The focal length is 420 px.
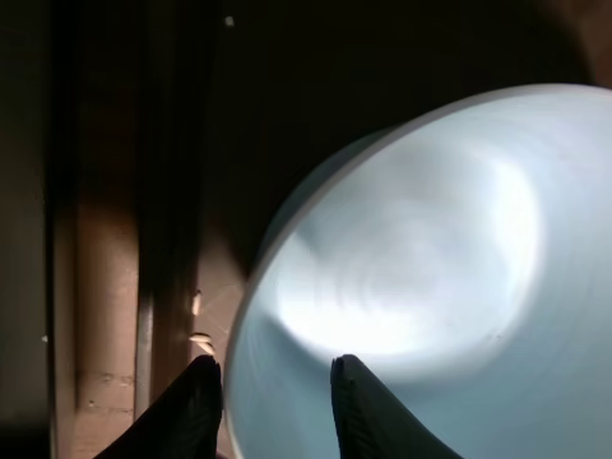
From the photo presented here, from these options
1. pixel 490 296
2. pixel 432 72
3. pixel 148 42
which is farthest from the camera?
pixel 490 296

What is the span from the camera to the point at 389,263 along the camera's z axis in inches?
5.13

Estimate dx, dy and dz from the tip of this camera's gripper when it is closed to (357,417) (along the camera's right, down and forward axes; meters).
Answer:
(0.018, -0.001, -0.022)

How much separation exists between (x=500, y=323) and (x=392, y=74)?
9.1 centimetres

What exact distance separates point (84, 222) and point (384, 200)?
3.30 inches

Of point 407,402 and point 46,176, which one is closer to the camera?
point 46,176

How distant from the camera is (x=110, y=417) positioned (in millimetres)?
129

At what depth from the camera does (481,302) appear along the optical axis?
14.4cm

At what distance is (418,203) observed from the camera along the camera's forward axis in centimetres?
12.5

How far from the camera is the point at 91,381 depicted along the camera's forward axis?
123 millimetres

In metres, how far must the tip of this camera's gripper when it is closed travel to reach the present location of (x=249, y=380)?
0.011

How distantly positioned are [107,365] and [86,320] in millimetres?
17

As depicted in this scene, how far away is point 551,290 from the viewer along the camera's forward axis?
5.41 inches

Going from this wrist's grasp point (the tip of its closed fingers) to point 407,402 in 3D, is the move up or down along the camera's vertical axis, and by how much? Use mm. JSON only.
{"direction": "down", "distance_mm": 26}

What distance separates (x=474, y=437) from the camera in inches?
5.48

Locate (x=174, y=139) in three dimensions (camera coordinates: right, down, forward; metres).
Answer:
(-0.035, -0.024, 0.106)

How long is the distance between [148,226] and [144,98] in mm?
34

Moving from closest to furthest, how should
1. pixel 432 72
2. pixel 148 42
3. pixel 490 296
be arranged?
pixel 148 42, pixel 432 72, pixel 490 296

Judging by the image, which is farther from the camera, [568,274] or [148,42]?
[568,274]

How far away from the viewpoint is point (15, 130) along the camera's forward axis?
9.6 cm

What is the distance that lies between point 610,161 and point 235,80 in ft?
0.299

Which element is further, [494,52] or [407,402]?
[407,402]

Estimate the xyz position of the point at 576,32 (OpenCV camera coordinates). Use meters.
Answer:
(0.077, -0.057, 0.125)

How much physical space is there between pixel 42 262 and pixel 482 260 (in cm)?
13.2

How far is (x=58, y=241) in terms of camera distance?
0.107 metres

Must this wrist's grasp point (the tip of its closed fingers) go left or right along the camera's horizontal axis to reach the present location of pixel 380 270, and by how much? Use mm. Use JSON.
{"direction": "right", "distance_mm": 32}

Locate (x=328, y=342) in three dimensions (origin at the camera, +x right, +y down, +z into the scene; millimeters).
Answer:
(7, 37, 136)
